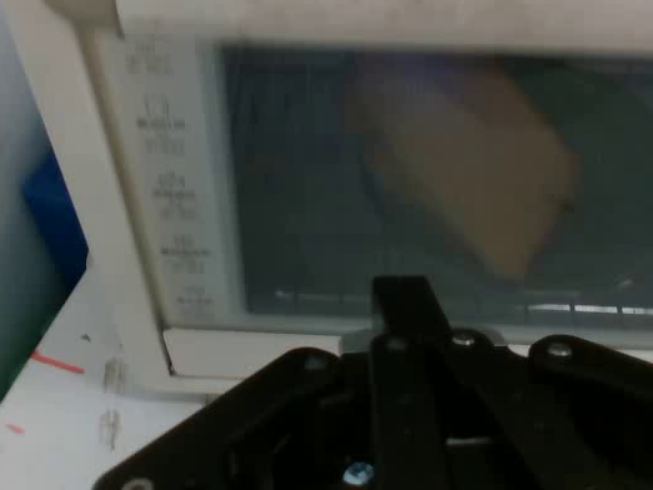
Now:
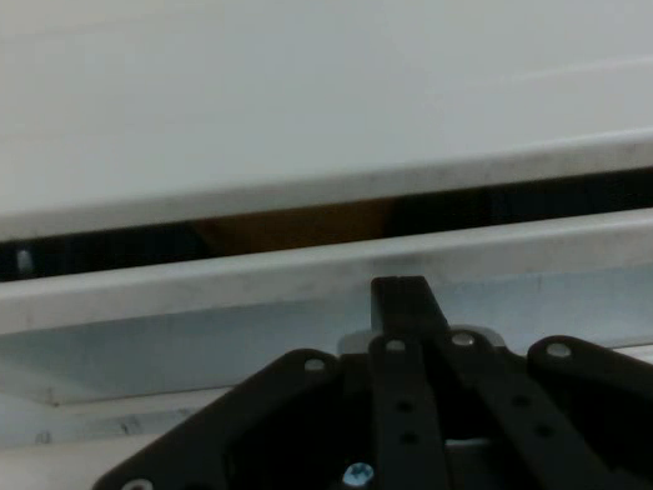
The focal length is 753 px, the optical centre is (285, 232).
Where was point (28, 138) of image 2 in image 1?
out of view
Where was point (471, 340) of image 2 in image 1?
on the gripper
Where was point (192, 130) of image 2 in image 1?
out of view
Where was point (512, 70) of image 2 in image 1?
out of view
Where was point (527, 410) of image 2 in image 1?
on the gripper
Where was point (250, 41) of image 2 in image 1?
out of view
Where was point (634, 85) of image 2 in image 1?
out of view
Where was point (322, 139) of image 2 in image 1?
out of view
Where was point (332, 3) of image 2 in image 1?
out of view
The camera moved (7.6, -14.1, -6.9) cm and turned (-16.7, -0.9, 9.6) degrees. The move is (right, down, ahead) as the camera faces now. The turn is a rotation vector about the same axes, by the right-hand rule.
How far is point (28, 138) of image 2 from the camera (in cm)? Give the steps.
Same point in image 1: out of view, so can't triangulate
Estimated depth ≈ 19.6 cm
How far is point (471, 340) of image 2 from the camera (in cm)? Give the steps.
Same point in image 1: it moves with the camera, so can't triangulate
Estimated depth ≈ 15.1 cm
